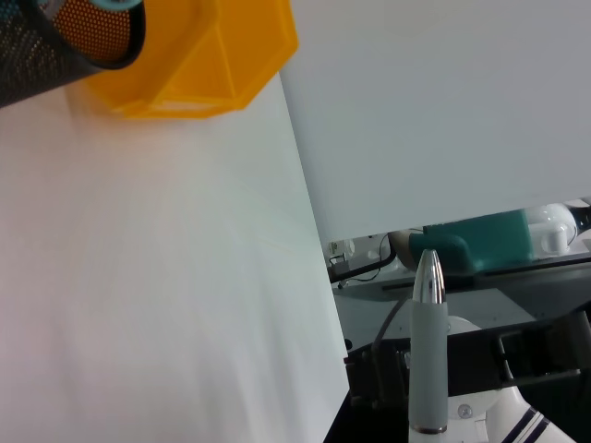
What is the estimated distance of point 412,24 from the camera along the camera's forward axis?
69.8 centimetres

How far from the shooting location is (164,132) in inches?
18.34

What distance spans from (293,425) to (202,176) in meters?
0.279

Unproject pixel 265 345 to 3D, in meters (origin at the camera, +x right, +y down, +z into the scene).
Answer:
(-0.024, 0.123, 0.566)

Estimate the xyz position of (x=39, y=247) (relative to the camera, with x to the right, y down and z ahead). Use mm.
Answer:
(-142, 14, 324)

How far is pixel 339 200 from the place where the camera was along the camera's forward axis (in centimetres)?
78.6

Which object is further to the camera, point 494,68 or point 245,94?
point 494,68

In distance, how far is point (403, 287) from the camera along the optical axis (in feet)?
6.819

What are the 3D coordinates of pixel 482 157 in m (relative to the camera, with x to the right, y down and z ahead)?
(0.243, -0.084, 0.710)

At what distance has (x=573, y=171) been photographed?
682mm

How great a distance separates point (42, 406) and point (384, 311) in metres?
1.877

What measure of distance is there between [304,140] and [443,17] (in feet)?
0.759

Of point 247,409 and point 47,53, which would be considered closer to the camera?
point 47,53

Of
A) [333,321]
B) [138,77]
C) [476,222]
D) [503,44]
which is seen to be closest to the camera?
[138,77]

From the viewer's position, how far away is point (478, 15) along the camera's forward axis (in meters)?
0.671

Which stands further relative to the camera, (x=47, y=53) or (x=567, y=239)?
(x=567, y=239)

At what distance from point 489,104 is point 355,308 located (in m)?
1.521

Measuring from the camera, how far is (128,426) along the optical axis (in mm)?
364

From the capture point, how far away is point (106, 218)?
1.249 feet

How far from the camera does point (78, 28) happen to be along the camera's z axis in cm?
28.0

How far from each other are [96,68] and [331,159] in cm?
55.2

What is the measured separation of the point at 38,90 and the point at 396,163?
1.798 feet

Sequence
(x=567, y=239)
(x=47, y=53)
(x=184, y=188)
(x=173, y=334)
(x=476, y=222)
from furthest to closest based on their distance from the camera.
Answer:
(x=567, y=239) > (x=476, y=222) > (x=184, y=188) > (x=173, y=334) > (x=47, y=53)
